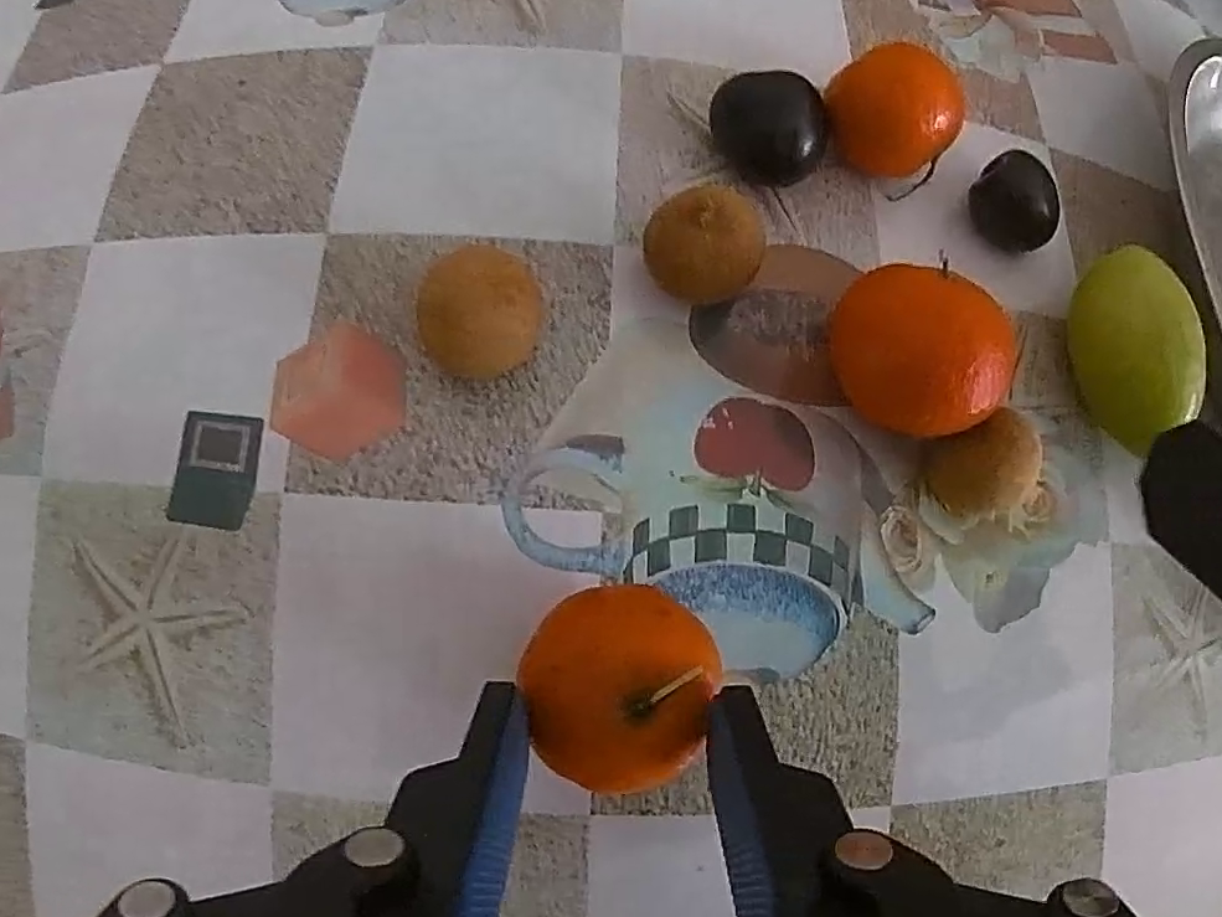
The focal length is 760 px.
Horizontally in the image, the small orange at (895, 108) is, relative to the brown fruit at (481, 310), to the right.
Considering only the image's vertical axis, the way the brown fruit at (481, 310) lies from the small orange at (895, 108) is down.
